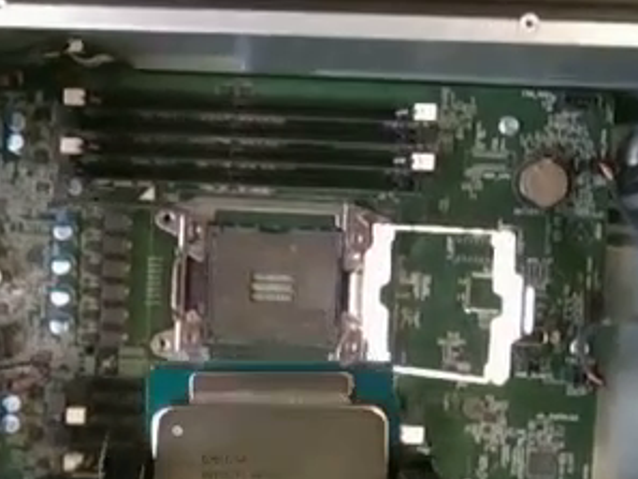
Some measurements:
Prompt: How far does the camera sit from pixel [200, 218]?
Response: around 36.8 centimetres

Prompt: checking depth order, pixel [108, 269] or pixel [334, 392] nearer the camera?
Response: pixel [334, 392]

Prompt: I want to know how far pixel [392, 357] is from the camera.
Response: around 37.3 centimetres

Prompt: Distance of pixel [134, 172] from the lens?
Response: around 36.5 centimetres

